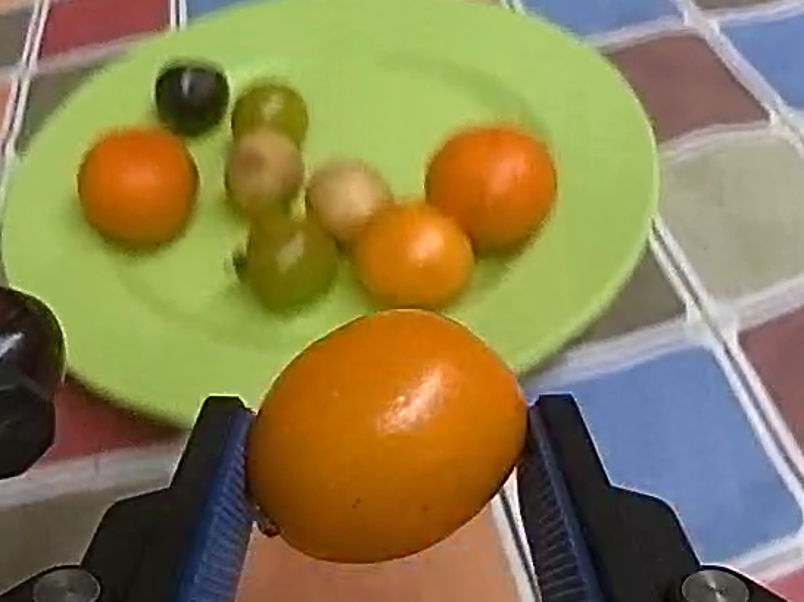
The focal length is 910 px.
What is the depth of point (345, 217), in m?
0.27
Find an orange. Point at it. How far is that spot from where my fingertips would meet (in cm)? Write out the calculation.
Where the fingertips would meet: at (395, 425), depth ≈ 12.9 cm
Orange: at (386, 433), depth ≈ 10.7 cm
Ahead = object depth − fingertip depth = 10.7 − 12.9 = -2.2 cm
Right of the fingertips ≈ -0.1 cm
Down from the fingertips ≈ -0.5 cm
Straight-line distance = √(ahead² + right² + down²) = √((-2.2)² + (-0.1)² + (-0.5)²) = 2.3 cm
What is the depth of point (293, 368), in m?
0.12
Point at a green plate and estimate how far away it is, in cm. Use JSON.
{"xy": [393, 68], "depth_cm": 35.6}
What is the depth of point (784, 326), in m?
0.25
